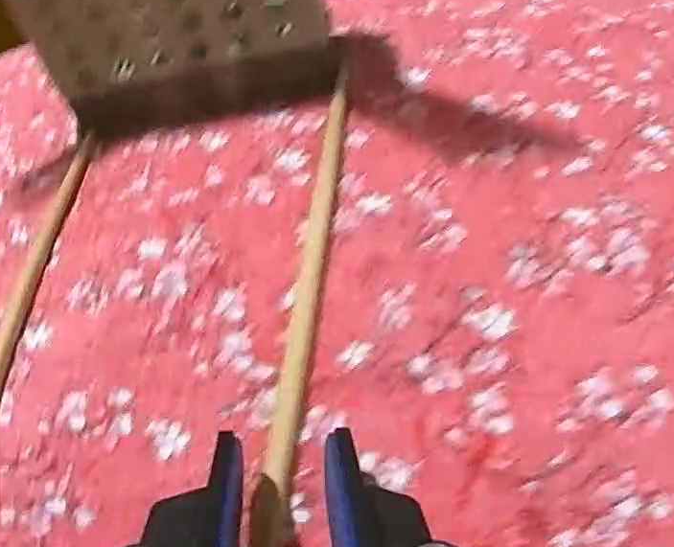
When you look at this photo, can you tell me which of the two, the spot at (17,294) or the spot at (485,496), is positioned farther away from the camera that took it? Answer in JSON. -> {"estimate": "spot at (17,294)"}
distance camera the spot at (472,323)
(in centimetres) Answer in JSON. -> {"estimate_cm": 16.2}
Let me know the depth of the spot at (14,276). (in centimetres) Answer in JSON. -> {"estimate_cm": 20.6}
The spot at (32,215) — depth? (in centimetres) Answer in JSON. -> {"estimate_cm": 23.0}
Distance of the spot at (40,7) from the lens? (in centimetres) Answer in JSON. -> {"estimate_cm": 20.6}
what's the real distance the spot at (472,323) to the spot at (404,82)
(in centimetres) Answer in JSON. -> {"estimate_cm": 13.2}
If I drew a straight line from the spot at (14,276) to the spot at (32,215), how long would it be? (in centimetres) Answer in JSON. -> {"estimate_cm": 3.7}
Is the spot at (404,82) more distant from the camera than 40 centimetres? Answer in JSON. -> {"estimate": false}
